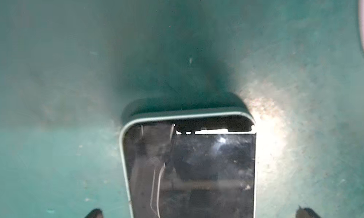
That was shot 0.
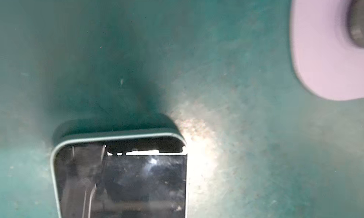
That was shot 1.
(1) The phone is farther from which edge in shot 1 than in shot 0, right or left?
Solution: right
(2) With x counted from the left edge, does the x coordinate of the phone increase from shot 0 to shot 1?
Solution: no
